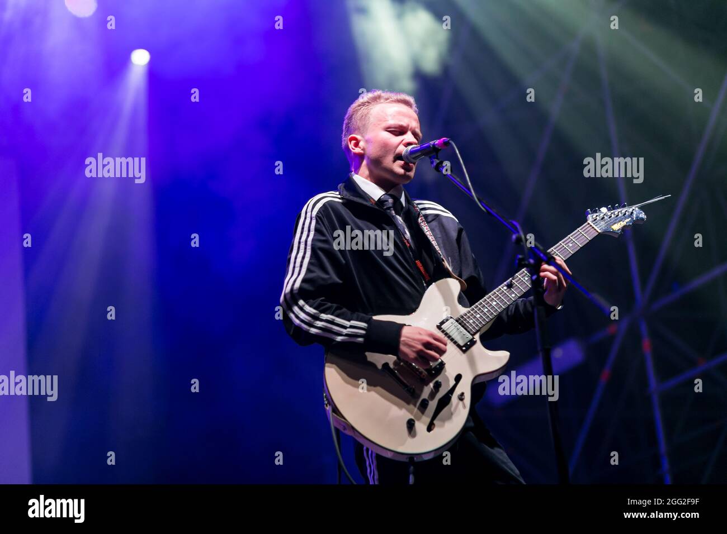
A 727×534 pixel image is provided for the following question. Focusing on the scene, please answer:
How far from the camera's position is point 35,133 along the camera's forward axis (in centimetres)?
418

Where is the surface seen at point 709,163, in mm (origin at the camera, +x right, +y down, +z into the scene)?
(2334, -699, 4355)

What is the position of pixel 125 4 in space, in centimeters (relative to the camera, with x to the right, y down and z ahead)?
(-157, -174, 427)

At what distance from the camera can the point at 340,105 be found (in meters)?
4.29

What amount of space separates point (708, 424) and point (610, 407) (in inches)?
25.2

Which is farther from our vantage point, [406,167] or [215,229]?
[215,229]

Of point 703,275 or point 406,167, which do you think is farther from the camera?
point 703,275

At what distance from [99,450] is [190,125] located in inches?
84.4

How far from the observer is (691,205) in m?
4.34

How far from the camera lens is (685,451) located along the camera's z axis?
13.6 feet

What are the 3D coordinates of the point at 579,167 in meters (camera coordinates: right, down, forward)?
(1.45, -0.67, 4.34)

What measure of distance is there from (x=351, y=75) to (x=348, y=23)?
1.19 ft

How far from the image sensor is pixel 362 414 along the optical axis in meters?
2.62

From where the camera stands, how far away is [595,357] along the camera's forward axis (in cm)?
423

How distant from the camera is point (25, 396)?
158 inches

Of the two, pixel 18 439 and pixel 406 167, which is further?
pixel 18 439

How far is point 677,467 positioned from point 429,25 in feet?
10.8

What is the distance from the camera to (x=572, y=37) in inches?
173

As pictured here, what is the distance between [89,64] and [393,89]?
2.00 m

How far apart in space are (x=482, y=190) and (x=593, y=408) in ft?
5.25
